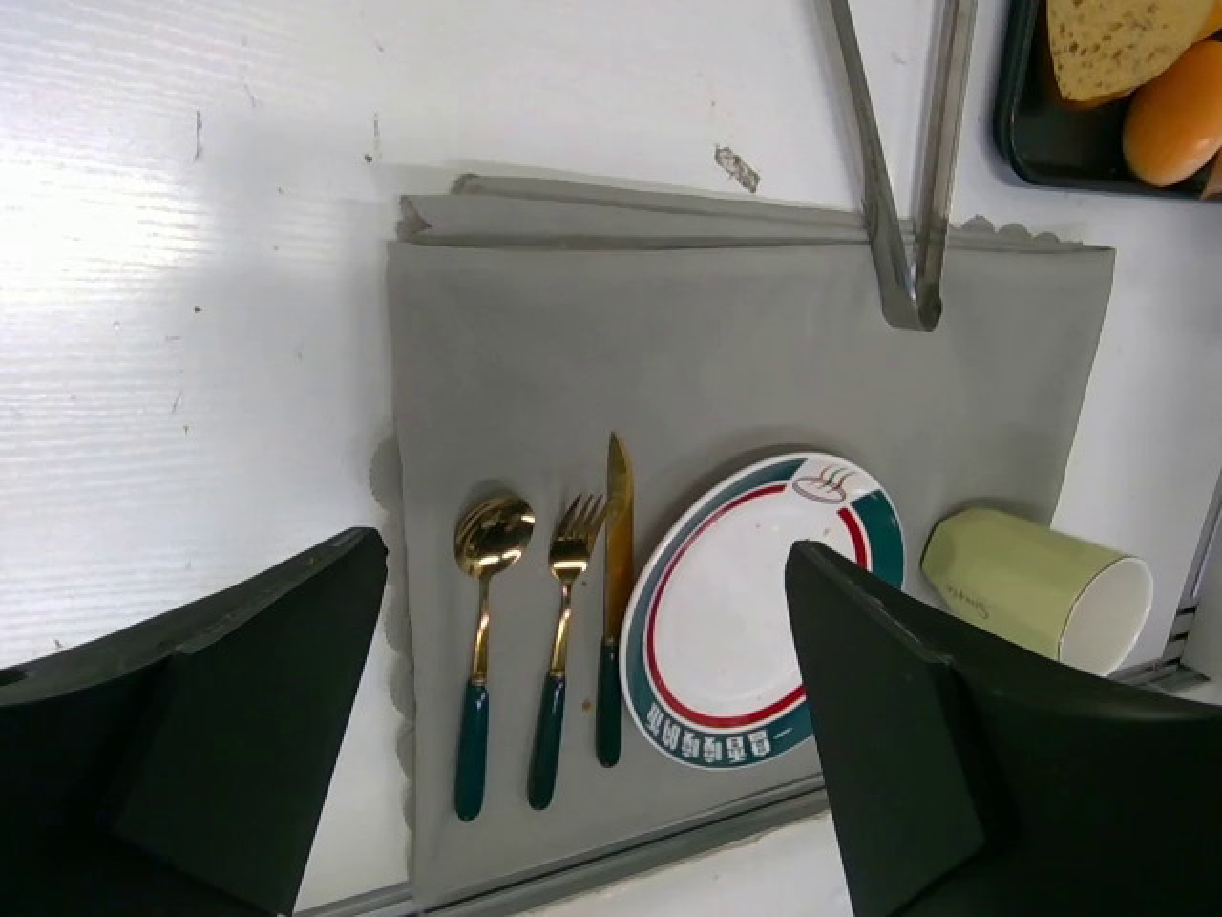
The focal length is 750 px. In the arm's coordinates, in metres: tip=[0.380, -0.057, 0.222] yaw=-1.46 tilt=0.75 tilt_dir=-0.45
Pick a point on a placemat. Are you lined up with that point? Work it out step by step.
Placemat: pixel (587, 574)
Where the gripper would land if lowered straight down: (396, 393)
Gap right in the image ≈ 0.093 m
Gap up in the image ≈ -0.104 m
Image right, in the arm's axes = (cos(yaw), sin(yaw)) = (cos(-1.46), sin(-1.46)) = (0.111, -0.994)
Image up, in the arm's axes = (-sin(yaw), cos(yaw)) = (0.994, 0.111)
Move = gap right × image right + gap up × image up = 0.093 × (0.111, -0.994) + (-0.104) × (0.994, 0.111) = (-0.093, -0.104) m
New position = tip + move = (0.380, -0.057) + (-0.093, -0.104) = (0.287, -0.161) m
Distance to move = √((-0.093)² + (-0.104)²) = 0.140 m
Lined up (within 0.02 m)? 0.140 ≥ 0.02, so no
